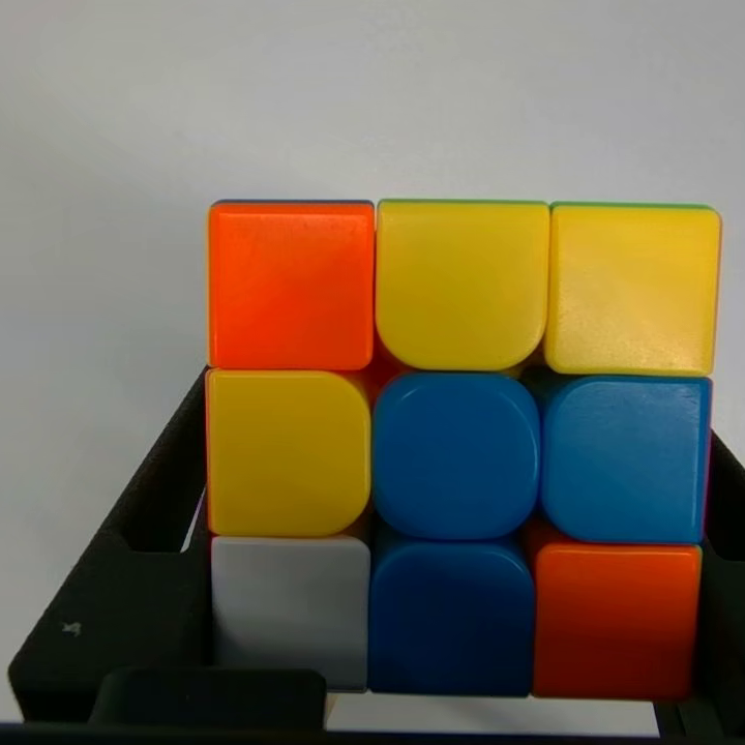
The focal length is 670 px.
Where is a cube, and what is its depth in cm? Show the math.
Pixel: (633, 251)
Endpoints: (628, 374), (636, 204)
Span in pixels = √((636 - 628)² + (374 - 204)²) = 170 px
Physical span ≈ 2.0 cm
Depth = focal length × physical span / span in pixels = 670 × 2.0 / 170 = 7.9 cm
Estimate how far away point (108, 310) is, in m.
0.20
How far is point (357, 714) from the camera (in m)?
0.19
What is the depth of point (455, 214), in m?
0.08
